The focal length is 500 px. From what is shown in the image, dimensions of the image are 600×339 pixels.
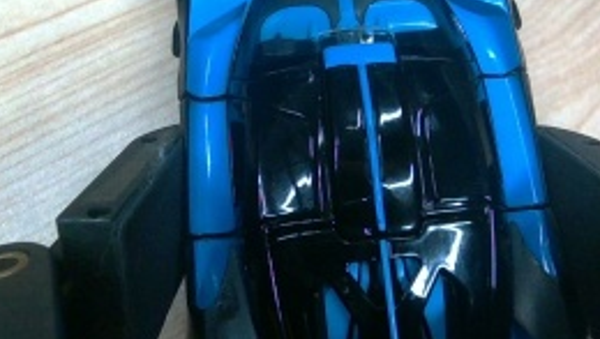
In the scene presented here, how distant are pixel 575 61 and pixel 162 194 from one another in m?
0.099

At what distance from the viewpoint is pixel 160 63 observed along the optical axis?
0.119 m

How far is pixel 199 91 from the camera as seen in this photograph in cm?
8.3

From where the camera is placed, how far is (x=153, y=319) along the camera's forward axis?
0.076 meters

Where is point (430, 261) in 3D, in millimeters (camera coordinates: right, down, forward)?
(18, 13, 71)

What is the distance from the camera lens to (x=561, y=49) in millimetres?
116

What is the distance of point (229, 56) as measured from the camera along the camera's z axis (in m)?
0.083

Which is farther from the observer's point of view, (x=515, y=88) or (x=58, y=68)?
(x=58, y=68)

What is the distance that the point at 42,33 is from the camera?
12.2 centimetres

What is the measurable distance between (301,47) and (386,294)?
40mm

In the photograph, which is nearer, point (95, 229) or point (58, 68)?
point (95, 229)

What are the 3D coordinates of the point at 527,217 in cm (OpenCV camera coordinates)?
(3.5, 0.7, 7.7)

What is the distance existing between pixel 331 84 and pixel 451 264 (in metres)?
0.031

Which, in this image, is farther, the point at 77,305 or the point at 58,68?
the point at 58,68

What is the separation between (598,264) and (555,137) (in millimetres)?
21

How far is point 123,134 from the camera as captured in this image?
0.115m

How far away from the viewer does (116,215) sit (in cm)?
6.5

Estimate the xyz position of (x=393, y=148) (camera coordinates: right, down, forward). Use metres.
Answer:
(0.014, -0.003, 0.073)

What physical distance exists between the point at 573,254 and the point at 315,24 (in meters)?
0.054

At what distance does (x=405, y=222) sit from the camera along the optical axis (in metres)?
0.071
